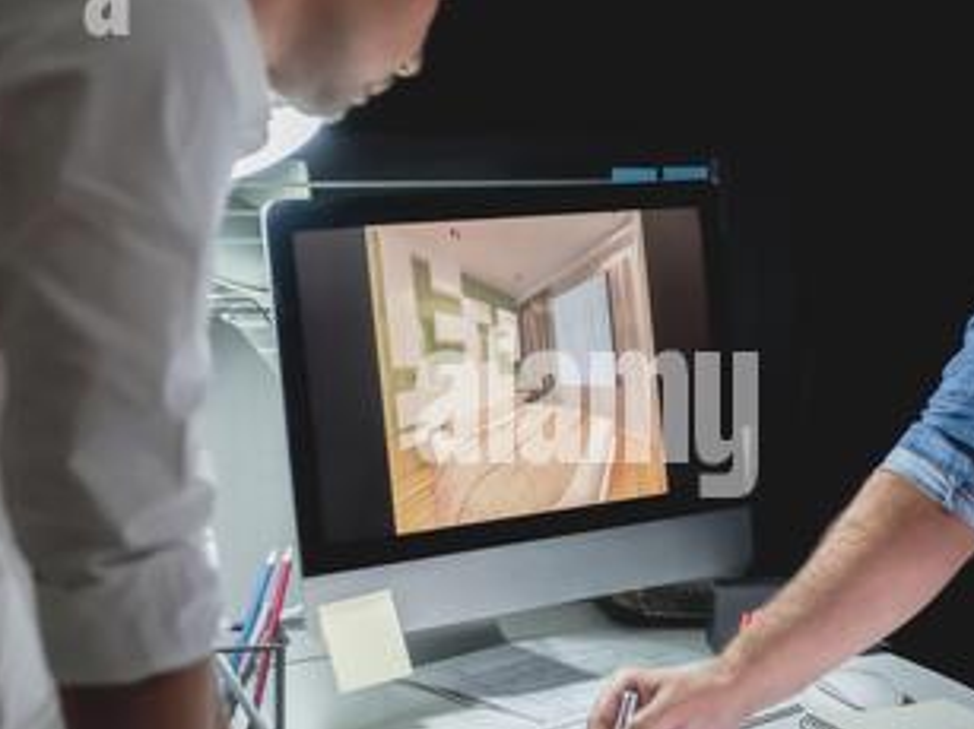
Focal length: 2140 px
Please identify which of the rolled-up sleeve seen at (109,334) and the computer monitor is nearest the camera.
The rolled-up sleeve.
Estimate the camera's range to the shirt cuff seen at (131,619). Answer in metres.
1.32 meters.
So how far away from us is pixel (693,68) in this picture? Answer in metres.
2.58 meters.
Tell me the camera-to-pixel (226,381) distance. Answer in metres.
2.19 meters.
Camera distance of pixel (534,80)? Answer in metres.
2.56 meters.
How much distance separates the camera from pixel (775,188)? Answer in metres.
2.57 meters.
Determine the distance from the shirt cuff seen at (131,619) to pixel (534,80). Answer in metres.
1.37 meters.
